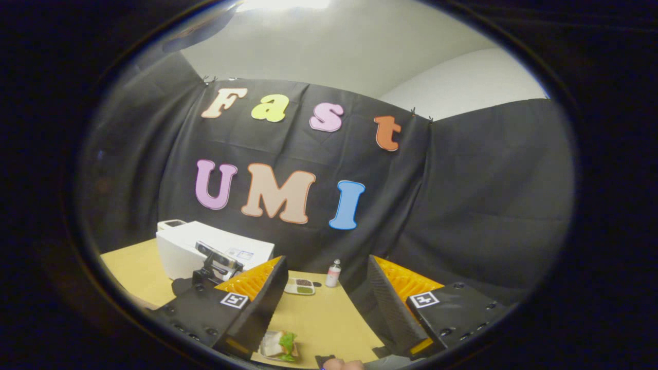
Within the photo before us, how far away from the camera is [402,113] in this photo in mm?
995

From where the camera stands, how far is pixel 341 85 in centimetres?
202.5

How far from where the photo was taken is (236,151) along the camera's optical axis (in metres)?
0.83

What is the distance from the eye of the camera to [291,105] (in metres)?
0.91

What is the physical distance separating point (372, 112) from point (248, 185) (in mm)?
935

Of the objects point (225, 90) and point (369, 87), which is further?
point (369, 87)

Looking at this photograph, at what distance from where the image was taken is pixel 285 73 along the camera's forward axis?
1761 mm

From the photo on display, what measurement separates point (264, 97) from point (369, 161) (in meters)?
0.83

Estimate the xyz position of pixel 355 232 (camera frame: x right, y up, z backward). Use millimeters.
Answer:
(157, -300, -951)

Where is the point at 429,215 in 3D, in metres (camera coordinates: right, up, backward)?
(0.584, -0.177, -0.833)

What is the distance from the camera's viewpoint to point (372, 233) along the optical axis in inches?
37.30

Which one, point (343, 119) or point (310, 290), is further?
point (343, 119)

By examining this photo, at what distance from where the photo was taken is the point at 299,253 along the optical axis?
88.7 cm

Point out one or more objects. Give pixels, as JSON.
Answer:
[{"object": "sandwich", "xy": [280, 344]}]

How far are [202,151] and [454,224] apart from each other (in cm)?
150.9

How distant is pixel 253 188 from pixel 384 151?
0.82 metres

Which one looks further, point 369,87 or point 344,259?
point 369,87

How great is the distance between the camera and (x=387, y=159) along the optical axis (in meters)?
0.98
